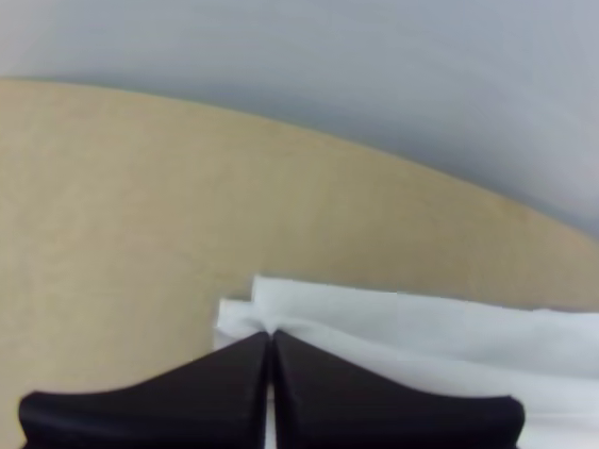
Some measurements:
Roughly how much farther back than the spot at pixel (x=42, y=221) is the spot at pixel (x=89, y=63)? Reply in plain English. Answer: by 2.0 inches
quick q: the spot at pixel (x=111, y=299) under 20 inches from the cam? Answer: Yes.
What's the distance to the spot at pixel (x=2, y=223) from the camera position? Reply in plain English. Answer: I'd say 8.6 inches.
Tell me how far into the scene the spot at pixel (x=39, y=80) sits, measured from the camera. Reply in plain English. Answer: The depth is 11.1 inches.
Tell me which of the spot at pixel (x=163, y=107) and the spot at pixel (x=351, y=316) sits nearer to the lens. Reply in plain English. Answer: Closer: the spot at pixel (x=351, y=316)
